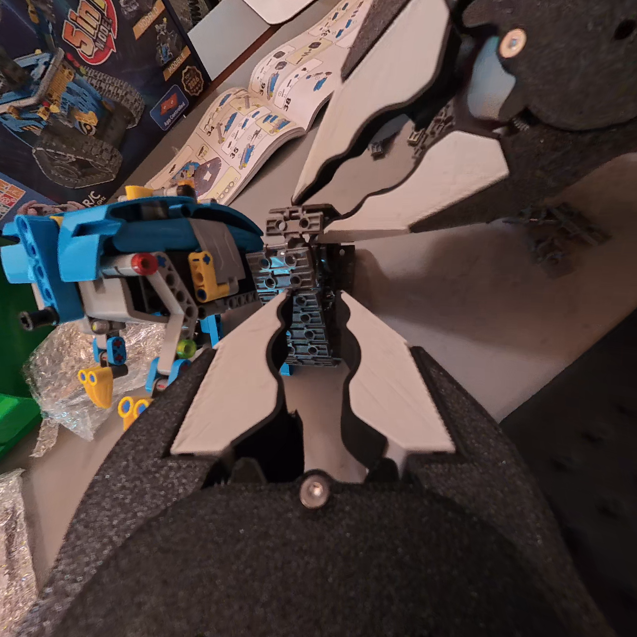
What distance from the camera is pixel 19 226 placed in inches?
3.75

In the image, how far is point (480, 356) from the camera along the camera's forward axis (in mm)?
180

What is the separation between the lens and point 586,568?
0.123 meters

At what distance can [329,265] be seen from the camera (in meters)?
0.179

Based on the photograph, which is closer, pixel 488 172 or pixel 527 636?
pixel 527 636

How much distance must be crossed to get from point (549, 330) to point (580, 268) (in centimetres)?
4.8

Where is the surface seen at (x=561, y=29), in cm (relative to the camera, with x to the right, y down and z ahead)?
(6.8, -8.0, 7.4)

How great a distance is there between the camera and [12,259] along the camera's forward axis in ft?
0.363

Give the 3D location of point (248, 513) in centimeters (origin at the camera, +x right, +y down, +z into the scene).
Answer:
(-1.3, 3.5, 4.8)

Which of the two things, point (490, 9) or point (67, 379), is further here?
point (67, 379)

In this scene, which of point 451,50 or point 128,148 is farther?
point 128,148

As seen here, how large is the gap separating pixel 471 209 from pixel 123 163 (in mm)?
433

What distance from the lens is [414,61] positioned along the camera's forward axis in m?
0.096

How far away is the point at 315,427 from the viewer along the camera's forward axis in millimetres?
199

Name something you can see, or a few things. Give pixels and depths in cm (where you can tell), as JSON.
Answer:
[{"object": "counter", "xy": [448, 310], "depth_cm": 19.5}, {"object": "grey tread band", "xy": [310, 330]}, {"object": "open instruction booklet", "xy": [248, 127], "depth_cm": 29.3}, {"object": "blue brick vehicle", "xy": [138, 262], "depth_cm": 9.3}]

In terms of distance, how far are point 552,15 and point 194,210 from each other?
5.63 inches

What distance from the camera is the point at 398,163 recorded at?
0.801ft

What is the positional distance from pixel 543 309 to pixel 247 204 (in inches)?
10.85
